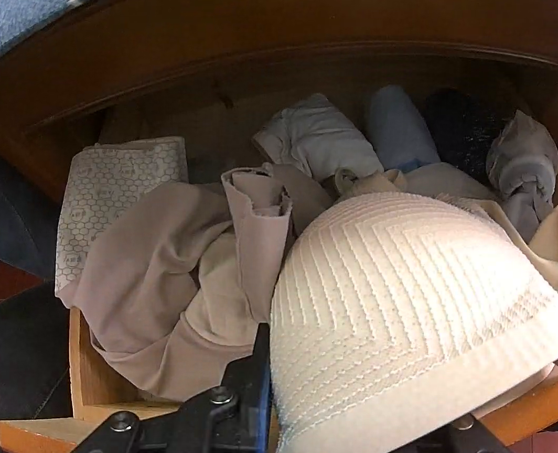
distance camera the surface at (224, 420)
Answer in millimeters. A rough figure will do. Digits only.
68
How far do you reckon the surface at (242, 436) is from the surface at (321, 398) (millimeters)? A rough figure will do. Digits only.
22
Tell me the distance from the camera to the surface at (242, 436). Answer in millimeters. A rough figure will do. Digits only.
63
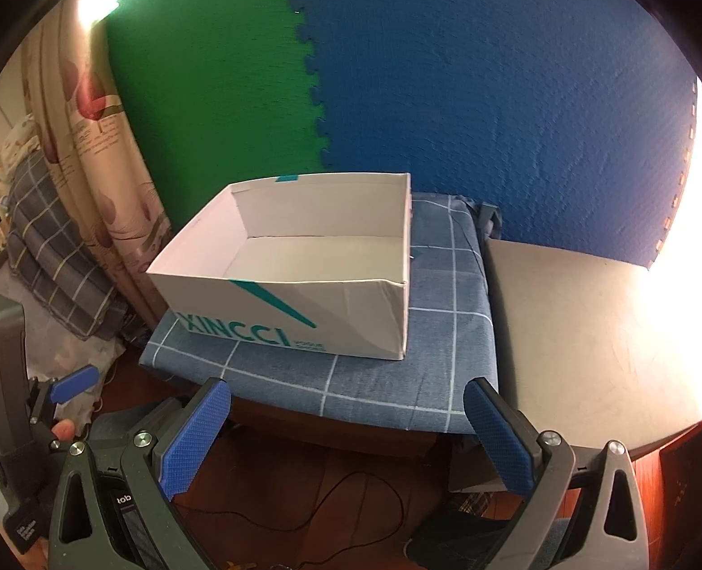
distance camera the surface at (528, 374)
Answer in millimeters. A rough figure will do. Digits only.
277
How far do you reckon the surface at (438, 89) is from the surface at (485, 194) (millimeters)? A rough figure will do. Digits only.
251
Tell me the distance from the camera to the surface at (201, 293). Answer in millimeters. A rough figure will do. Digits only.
260
